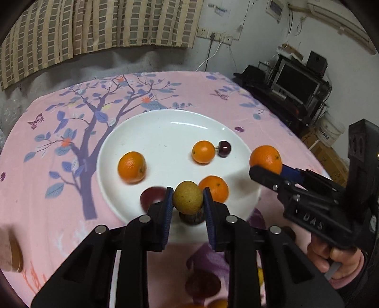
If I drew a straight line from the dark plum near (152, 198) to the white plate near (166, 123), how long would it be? 180 millimeters.
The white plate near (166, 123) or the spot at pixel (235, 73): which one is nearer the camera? The white plate near (166, 123).
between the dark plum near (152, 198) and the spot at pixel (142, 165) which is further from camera The spot at pixel (142, 165).
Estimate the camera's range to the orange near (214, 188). 180 millimeters.
